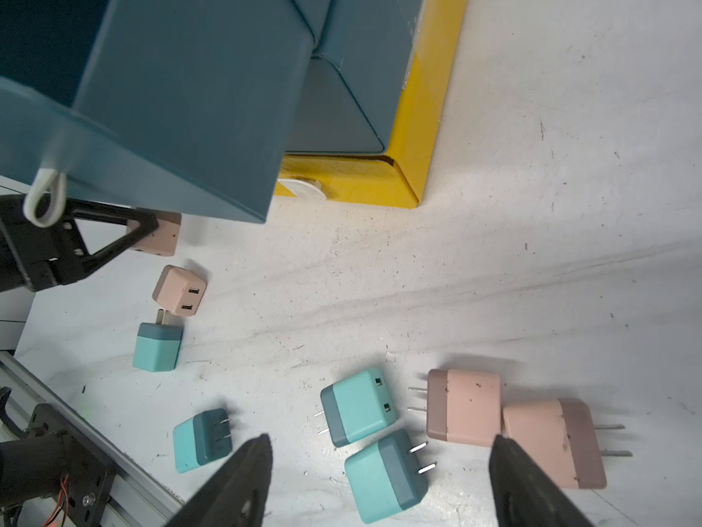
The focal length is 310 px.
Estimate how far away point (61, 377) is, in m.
0.43
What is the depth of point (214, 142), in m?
0.10
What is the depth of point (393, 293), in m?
0.26
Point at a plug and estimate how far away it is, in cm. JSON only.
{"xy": [201, 437], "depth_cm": 27.7}
